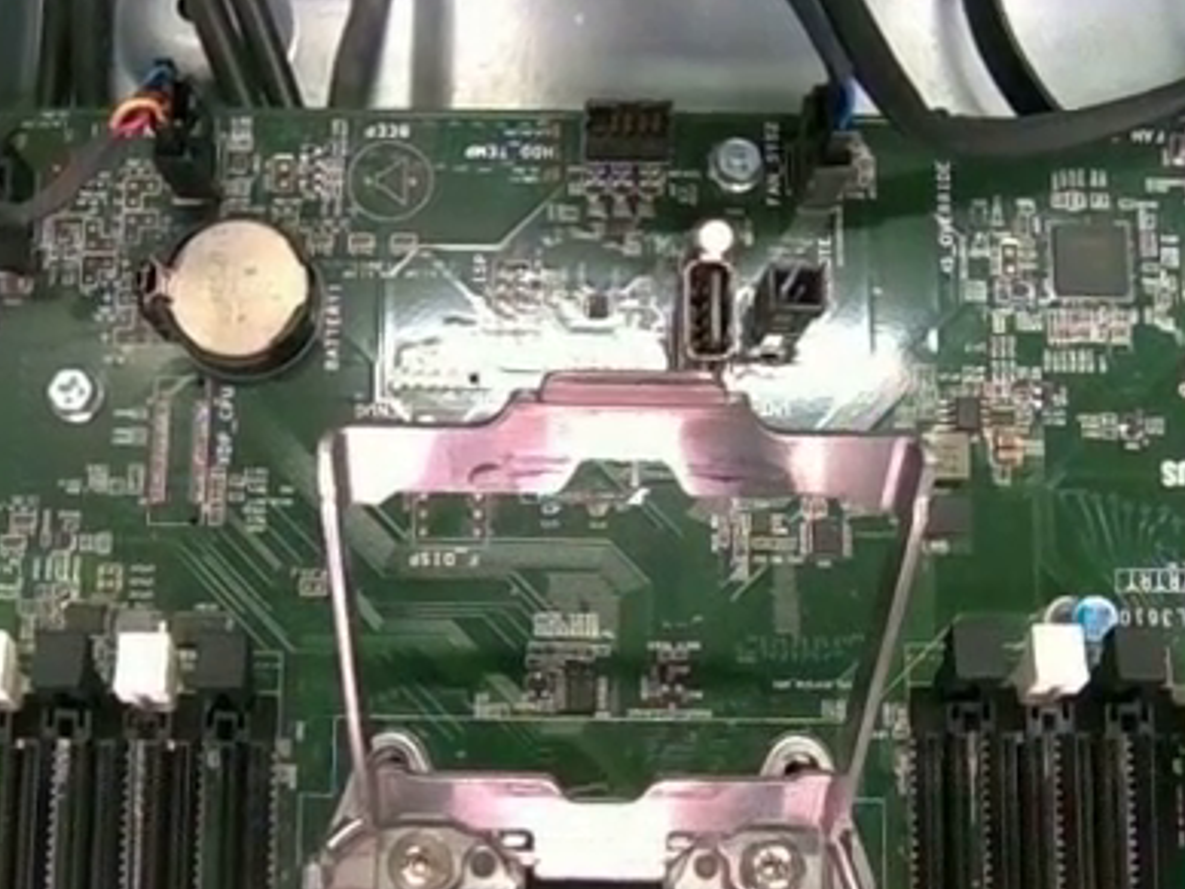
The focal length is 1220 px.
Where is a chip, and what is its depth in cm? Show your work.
Position in the image: (1085, 248)
Opposite edges: (1052, 261), (1131, 261)
Apparent size = 1131 - 1052 = 79 px
Actual size ≈ 1.2 cm
Distance from the camera = focal length * actual size / apparent size = 1220 * 1.2 / 79 = 18.5 cm
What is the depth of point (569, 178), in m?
0.177
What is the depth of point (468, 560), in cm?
17.0
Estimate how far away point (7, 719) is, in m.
0.156
